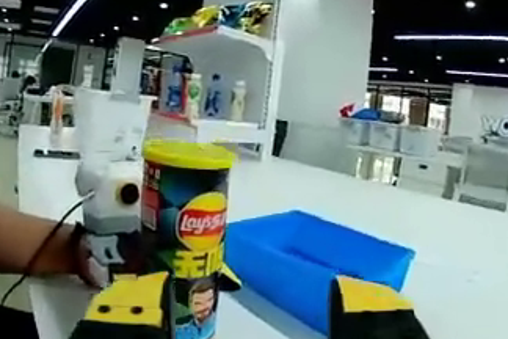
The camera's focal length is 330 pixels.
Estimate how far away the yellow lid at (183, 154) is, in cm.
23.0
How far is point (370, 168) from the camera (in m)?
3.051
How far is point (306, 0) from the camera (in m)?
3.226
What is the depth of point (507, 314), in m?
0.309
